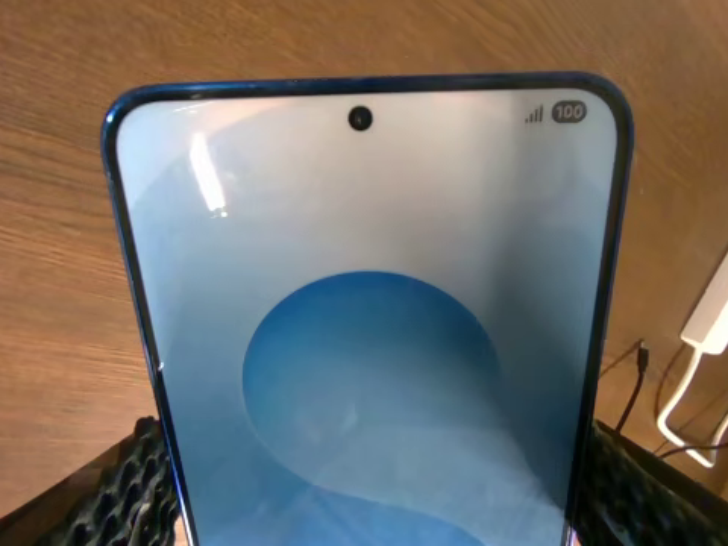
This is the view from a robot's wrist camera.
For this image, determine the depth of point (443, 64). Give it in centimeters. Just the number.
27.3
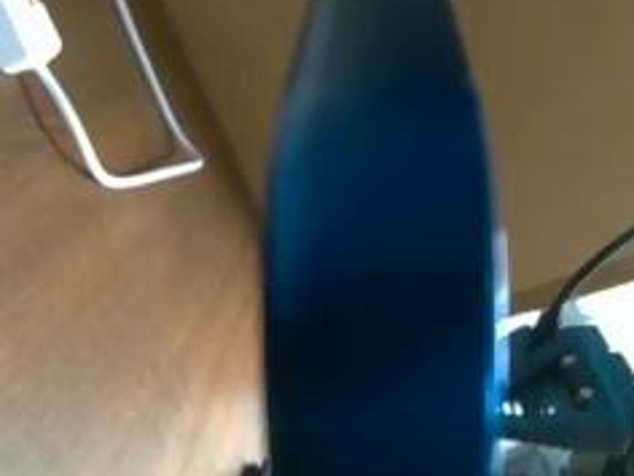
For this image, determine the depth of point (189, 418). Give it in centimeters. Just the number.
68.5
